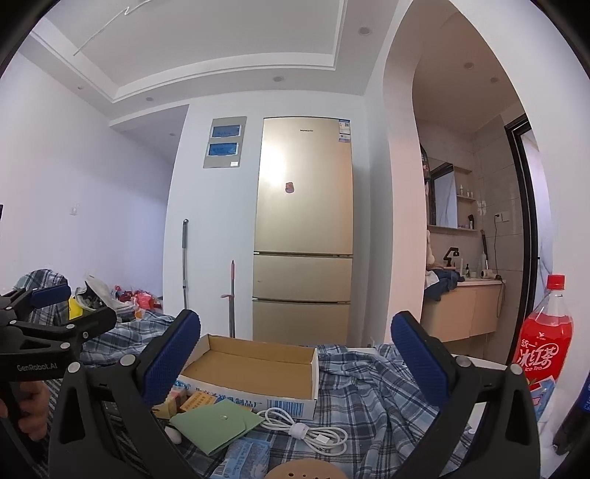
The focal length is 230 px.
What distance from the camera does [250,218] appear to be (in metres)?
1.715

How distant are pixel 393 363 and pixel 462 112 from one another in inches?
87.54

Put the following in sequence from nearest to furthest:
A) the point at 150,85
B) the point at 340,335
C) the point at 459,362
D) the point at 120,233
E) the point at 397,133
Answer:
1. the point at 459,362
2. the point at 340,335
3. the point at 397,133
4. the point at 150,85
5. the point at 120,233

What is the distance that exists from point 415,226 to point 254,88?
1.828 metres

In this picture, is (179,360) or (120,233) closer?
(179,360)

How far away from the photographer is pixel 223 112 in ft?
5.793

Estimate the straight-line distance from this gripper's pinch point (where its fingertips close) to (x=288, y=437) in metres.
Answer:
0.214

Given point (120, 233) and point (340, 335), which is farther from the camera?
point (120, 233)

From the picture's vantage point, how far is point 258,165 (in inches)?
68.14

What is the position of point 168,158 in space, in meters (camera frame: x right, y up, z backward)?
(-2.141, 1.483, -3.229)

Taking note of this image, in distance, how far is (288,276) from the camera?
3.839 feet

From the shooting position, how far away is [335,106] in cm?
174.3

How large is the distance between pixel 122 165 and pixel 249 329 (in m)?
2.760

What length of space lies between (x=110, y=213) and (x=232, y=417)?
316.5 centimetres

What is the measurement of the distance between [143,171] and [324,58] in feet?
9.548

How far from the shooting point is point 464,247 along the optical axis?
5.255 feet

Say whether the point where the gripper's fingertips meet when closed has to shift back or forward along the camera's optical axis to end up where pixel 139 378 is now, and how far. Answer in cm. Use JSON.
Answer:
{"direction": "back", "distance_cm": 7.4}

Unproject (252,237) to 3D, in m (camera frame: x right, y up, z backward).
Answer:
(-0.317, 0.068, -1.708)

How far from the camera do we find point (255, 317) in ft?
3.839

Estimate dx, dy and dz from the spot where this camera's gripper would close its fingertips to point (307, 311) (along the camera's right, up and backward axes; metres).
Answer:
(0.070, -0.307, -1.026)

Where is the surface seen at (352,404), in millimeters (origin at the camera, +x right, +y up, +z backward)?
(89, -243, -276)

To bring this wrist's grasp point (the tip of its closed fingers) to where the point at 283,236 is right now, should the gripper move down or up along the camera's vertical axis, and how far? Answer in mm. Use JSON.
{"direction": "up", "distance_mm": 87}

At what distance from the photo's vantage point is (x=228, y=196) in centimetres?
172.7

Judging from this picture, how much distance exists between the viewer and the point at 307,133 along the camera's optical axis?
1199mm

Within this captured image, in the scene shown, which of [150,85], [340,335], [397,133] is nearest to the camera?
[340,335]

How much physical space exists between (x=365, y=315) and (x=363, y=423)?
4.986 feet
